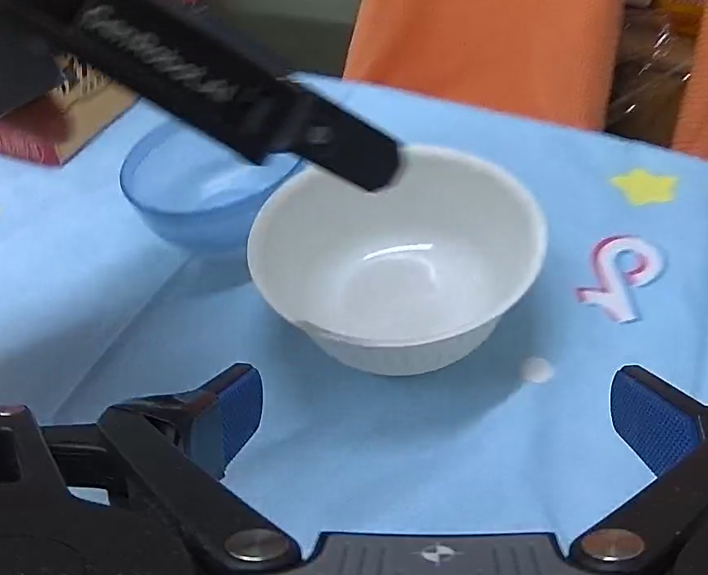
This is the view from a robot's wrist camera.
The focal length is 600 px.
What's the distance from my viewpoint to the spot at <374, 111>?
37.1 cm.
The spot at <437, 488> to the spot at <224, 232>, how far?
14.6 cm.
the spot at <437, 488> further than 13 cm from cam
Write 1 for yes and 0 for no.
1
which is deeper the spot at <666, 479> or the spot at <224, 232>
The spot at <224, 232>.
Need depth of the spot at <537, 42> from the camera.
67.2 cm.
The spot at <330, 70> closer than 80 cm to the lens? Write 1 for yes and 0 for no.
0
